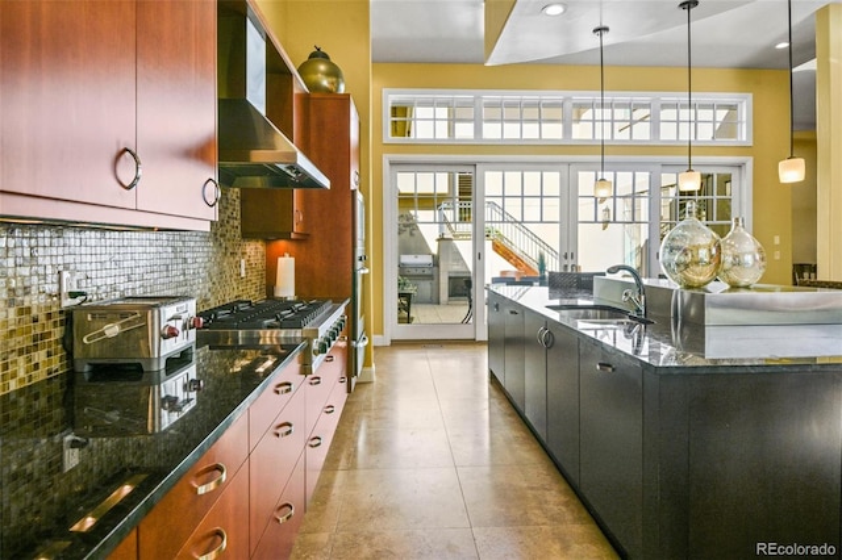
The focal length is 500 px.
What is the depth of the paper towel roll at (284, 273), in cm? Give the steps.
Edges: (286, 253), (284, 298)
Actual size ≈ 32.7 cm
Size in the image = √((286 - 284)² + (298 - 253)²) = 45 px
Distance from the camera = focal length × actual size / size in the image = 500 × 32.7 / 45 = 363.3 cm
